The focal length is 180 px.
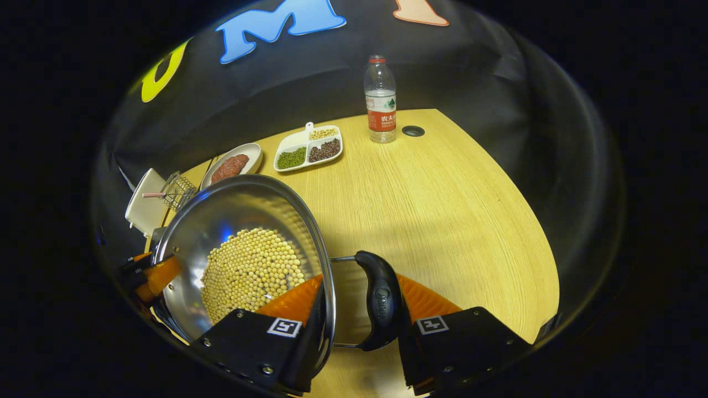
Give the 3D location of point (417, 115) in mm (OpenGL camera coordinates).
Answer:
(182, 291, -438)

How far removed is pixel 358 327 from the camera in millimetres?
160

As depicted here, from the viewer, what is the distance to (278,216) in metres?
0.190

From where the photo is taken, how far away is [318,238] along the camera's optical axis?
11.8 centimetres

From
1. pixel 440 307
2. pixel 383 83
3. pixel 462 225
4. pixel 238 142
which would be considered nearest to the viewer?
pixel 440 307

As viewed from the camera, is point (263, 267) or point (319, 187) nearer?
point (263, 267)

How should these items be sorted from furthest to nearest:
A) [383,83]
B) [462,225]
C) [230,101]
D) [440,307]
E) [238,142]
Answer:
[238,142] > [230,101] > [383,83] > [462,225] > [440,307]

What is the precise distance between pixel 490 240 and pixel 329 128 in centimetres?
44.9

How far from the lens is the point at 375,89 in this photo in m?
0.268

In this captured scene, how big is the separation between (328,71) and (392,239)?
1.538ft

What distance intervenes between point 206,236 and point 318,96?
0.457 metres

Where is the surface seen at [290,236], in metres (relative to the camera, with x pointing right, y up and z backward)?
(-0.073, -0.042, -0.187)

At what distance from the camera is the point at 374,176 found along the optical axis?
30.9cm

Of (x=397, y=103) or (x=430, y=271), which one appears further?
(x=397, y=103)

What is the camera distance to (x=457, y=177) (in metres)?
0.279

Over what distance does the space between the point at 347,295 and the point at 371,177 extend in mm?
216

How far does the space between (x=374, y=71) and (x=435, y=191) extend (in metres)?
0.273

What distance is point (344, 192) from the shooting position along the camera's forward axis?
0.295m

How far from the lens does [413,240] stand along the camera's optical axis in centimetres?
22.3

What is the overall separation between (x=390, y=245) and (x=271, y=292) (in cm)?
15.9

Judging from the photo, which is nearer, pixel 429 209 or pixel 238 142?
pixel 429 209

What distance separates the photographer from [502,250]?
7.22 inches

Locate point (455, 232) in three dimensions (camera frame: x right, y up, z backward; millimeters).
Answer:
(140, -47, -218)
